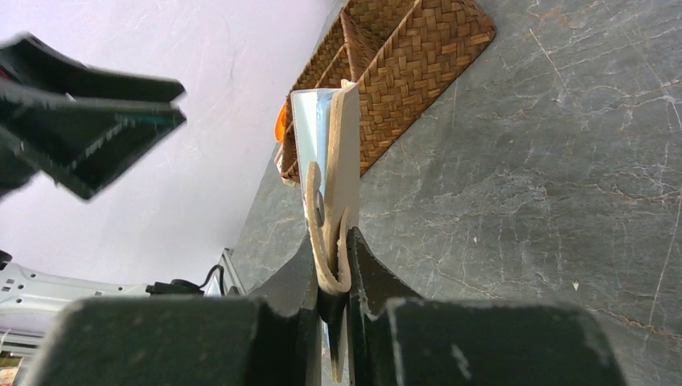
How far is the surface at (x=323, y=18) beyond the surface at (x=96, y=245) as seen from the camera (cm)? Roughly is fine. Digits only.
14
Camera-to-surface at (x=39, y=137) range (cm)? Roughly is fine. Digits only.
21
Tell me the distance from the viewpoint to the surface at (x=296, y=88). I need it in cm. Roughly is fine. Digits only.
53
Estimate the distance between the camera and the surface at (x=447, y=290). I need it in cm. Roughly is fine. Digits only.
25
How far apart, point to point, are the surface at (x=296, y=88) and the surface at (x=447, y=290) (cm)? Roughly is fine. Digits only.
39
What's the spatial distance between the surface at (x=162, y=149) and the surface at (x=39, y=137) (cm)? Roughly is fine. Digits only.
61
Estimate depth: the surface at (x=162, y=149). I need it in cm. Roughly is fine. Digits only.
78
